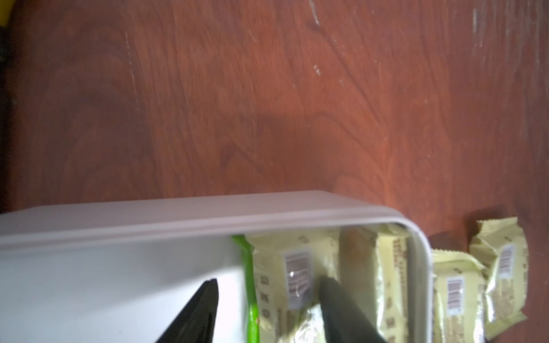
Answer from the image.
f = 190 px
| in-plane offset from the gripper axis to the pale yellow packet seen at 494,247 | 168 mm to the right / 22 mm down. |
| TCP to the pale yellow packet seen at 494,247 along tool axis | 43 mm. |
